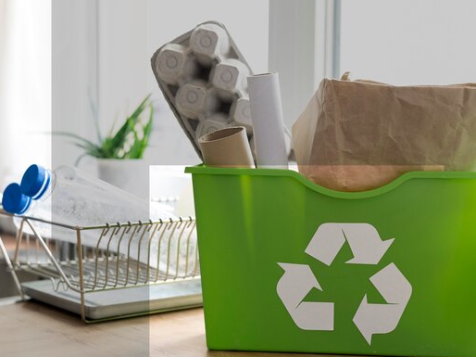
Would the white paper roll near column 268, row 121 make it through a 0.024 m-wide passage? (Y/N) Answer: N
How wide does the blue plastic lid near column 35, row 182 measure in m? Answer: About 0.04 m
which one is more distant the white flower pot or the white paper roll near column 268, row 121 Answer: The white flower pot
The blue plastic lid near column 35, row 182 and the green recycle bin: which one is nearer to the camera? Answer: The green recycle bin
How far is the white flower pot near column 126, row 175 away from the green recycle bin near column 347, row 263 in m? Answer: About 0.58 m
